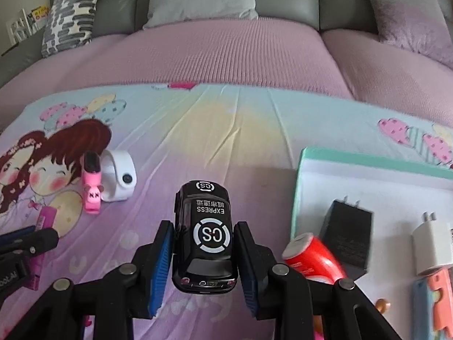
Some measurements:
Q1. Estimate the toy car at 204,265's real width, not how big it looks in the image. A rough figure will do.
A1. 1 inch.

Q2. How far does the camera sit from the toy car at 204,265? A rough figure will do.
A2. 4 inches.

